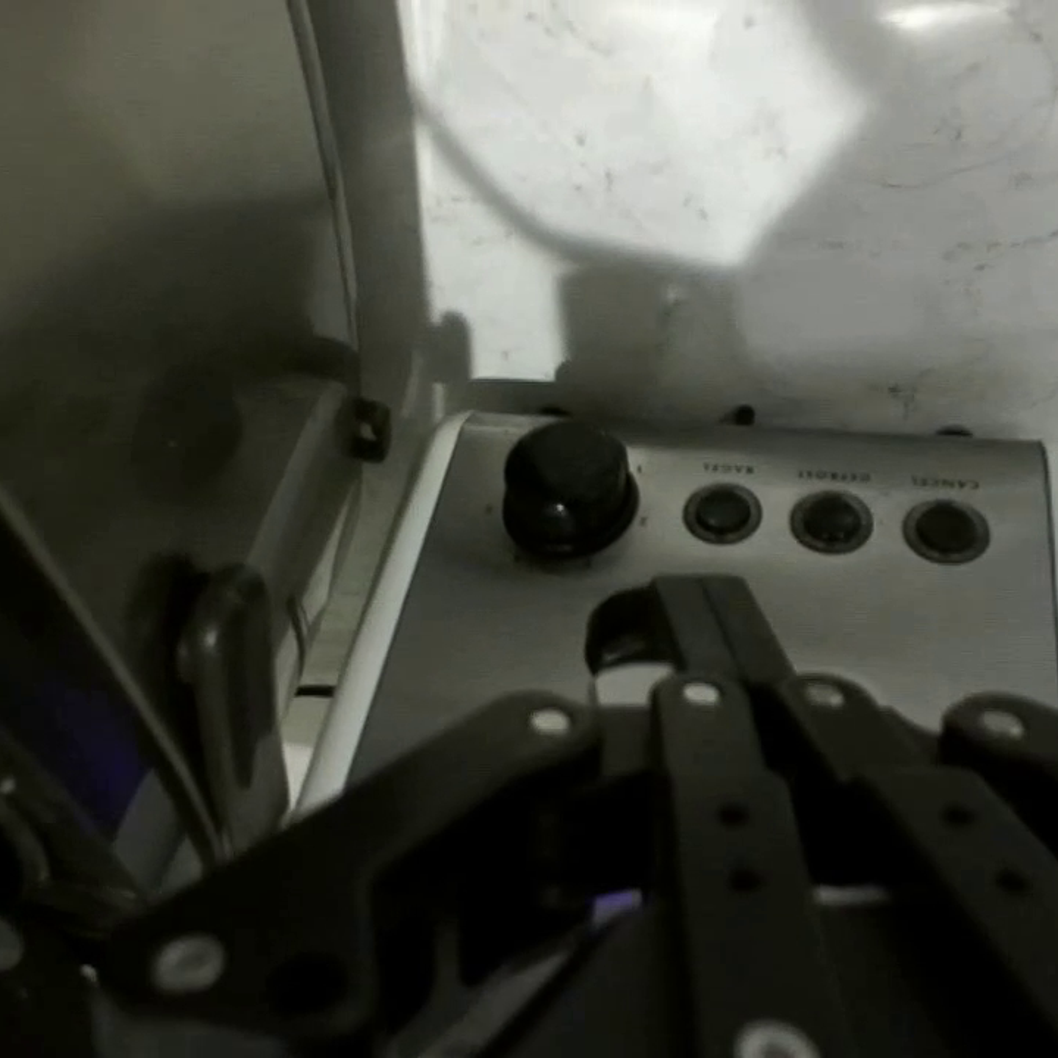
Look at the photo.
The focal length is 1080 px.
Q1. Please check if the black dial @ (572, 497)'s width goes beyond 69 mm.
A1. no

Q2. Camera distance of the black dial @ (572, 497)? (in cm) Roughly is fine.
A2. 23 cm

